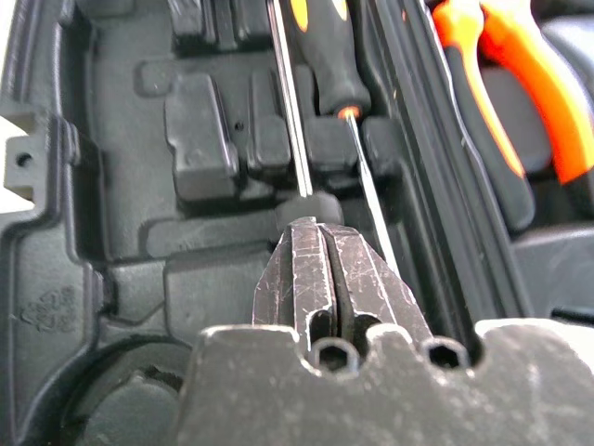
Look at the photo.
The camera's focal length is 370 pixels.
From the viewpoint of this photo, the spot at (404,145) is 13.3cm away.
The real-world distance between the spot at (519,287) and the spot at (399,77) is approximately 8.3cm.
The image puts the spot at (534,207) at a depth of 12.8cm.
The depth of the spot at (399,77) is 13.6cm.
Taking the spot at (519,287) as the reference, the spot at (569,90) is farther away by 2.8cm.
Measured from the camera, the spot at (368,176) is 13.3cm away.
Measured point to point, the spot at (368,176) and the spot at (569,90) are 8.7cm apart.
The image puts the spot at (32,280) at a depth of 11.0cm.
